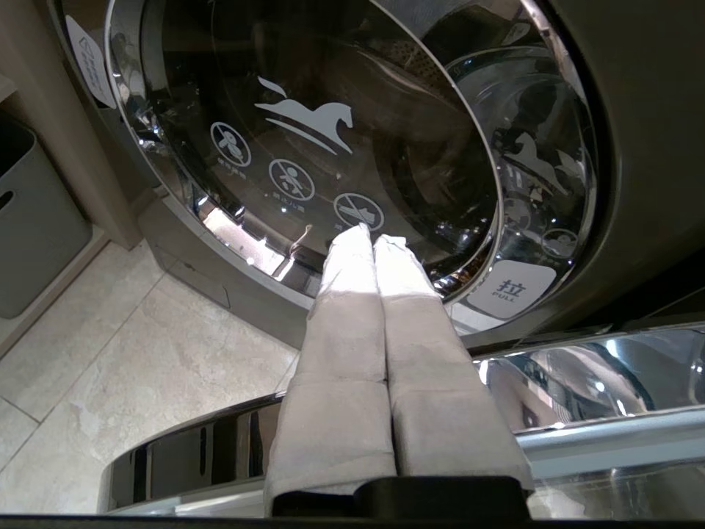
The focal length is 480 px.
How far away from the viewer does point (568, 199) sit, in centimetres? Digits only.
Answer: 35.8
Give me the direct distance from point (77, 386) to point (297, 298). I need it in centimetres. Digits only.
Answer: 57.0
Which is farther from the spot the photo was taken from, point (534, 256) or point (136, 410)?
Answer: point (136, 410)
